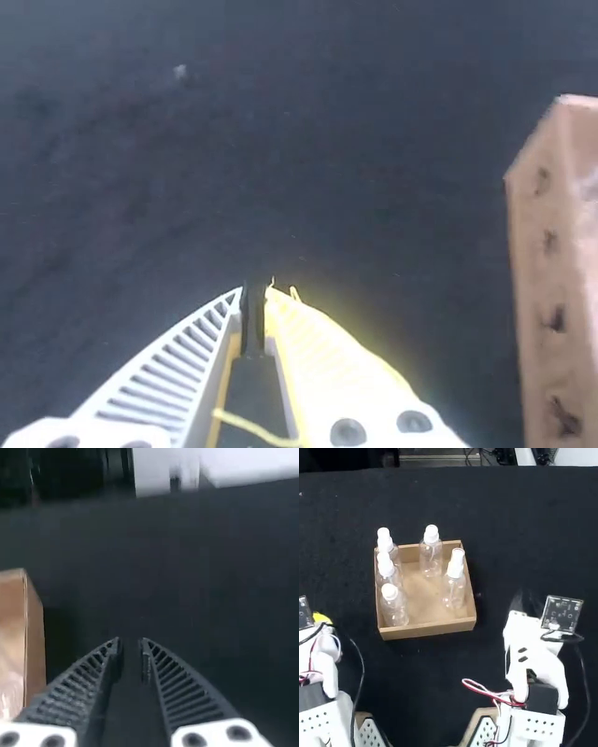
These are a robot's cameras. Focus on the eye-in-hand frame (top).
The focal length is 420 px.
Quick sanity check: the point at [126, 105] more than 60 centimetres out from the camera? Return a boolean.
false
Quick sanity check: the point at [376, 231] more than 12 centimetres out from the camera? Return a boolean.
true
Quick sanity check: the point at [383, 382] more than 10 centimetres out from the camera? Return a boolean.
false
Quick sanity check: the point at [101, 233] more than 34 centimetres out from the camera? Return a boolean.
false
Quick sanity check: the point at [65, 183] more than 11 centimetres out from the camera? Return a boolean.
true
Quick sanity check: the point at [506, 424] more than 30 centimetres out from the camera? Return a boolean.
false
